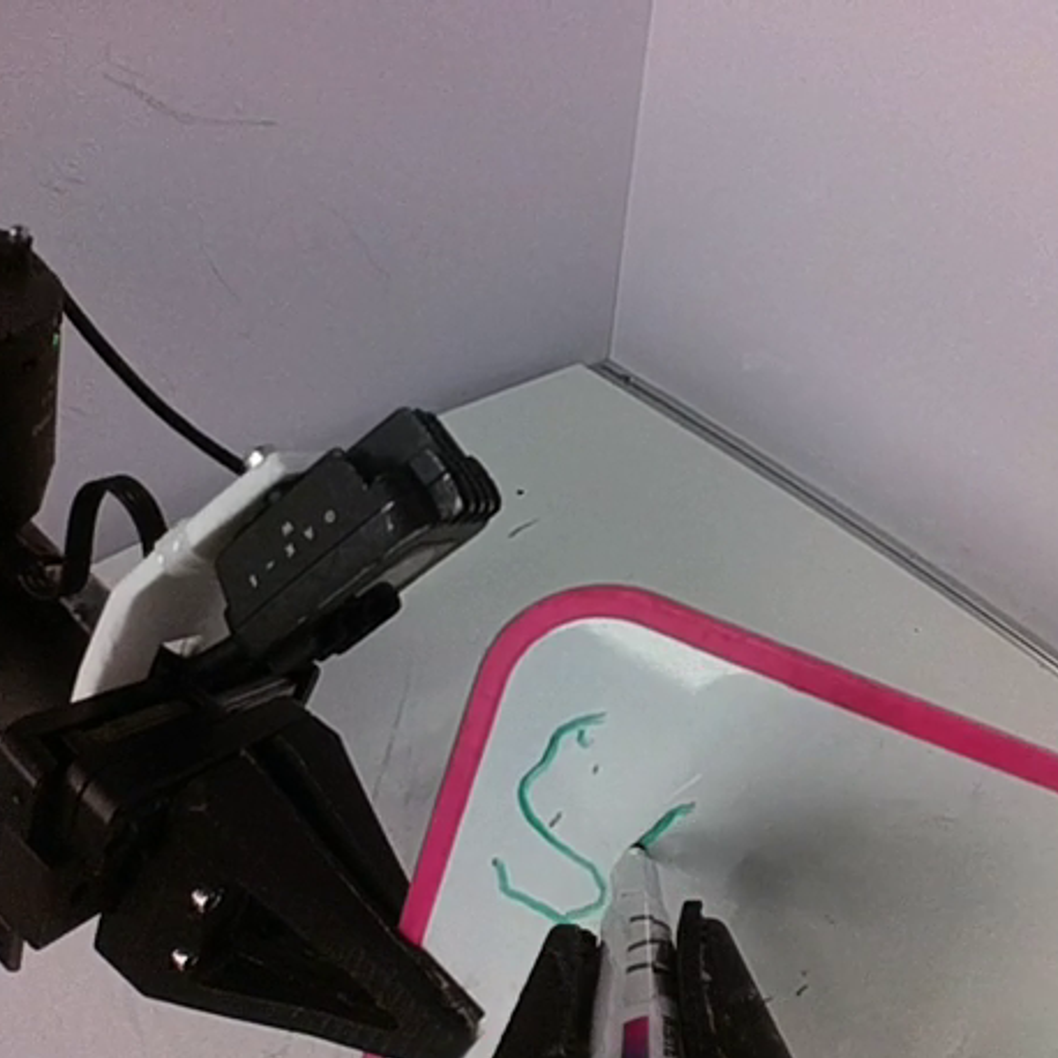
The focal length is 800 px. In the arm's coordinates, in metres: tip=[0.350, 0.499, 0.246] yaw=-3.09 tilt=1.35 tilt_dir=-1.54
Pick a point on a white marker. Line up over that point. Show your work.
White marker: pixel (645, 982)
Going straight down, the gripper lands at: (650, 954)
Gap right in the image: about -0.003 m
Gap up in the image: about -0.011 m
Image right, in the arm's axes = (cos(yaw), sin(yaw)) = (cos(-3.09), sin(-3.09)) = (-0.999, -0.052)
Image up, in the arm's axes = (-sin(yaw), cos(yaw)) = (0.052, -0.999)
Move = gap right * image right + gap up * image up = -0.003 * (-0.999, -0.052) + (-0.011) * (0.052, -0.999) = (0.002, 0.011) m
Target = tip + move = (0.350, 0.499) + (0.002, 0.011) = (0.352, 0.510) m
Distance to move = sqrt(0.002^2 + 0.011^2) = 0.011 m
Already lined up (within 0.02 m)? 0.011 < 0.02, so yes
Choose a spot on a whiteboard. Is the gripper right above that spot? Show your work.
Whiteboard: pixel (996, 902)
Going straight down, the gripper lands at: (650, 954)
Gap right in the image: about 0.066 m
Gap up in the image: about 0.016 m
Image right, in the arm's axes = (cos(yaw), sin(yaw)) = (cos(-3.09), sin(-3.09)) = (-0.999, -0.052)
Image up, in the arm's axes = (-sin(yaw), cos(yaw)) = (0.052, -0.999)
Move = gap right * image right + gap up * image up = 0.066 * (-0.999, -0.052) + 0.016 * (0.052, -0.999) = (-0.065, -0.019) m
Target = tip + move = (0.350, 0.499) + (-0.065, -0.019) = (0.285, 0.480) m
Distance to move = sqrt((-0.065)^2 + (-0.019)^2) = 0.068 m
Lined up (within 0.02 m)? 0.068 >= 0.02, so no
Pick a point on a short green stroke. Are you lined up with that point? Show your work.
Short green stroke: pixel (668, 821)
Going straight down, the gripper lands at: (650, 954)
Gap right in the image: about 0.008 m
Gap up in the image: about 0.037 m
Image right, in the arm's axes = (cos(yaw), sin(yaw)) = (cos(-3.09), sin(-3.09)) = (-0.999, -0.052)
Image up, in the arm's axes = (-sin(yaw), cos(yaw)) = (0.052, -0.999)
Move = gap right * image right + gap up * image up = 0.008 * (-0.999, -0.052) + 0.037 * (0.052, -0.999) = (-0.006, -0.037) m
Target = tip + move = (0.350, 0.499) + (-0.006, -0.037) = (0.344, 0.462) m
Distance to move = sqrt((-0.006)^2 + (-0.037)^2) = 0.037 m
Lined up (within 0.02 m)? 0.037 >= 0.02, so no
